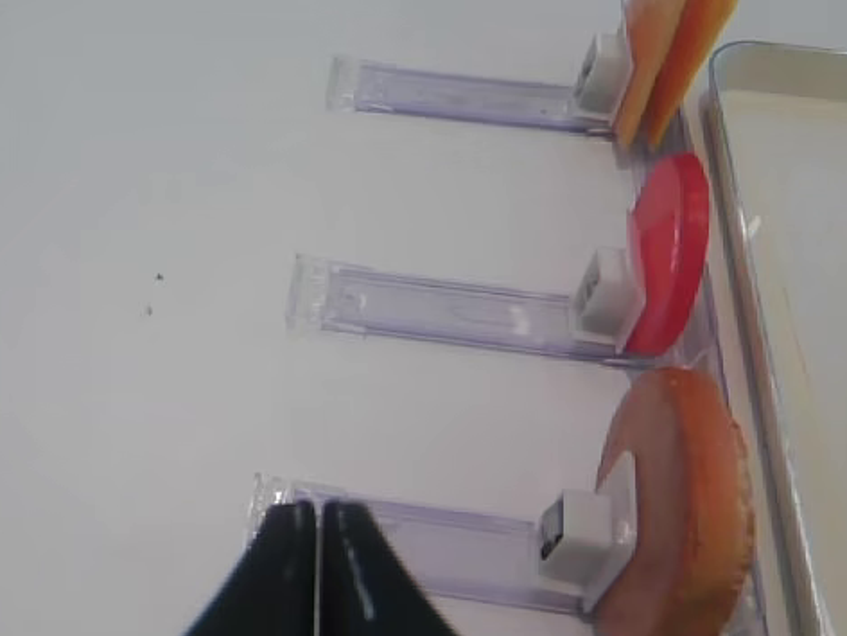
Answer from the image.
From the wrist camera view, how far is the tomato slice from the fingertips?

0.249 metres

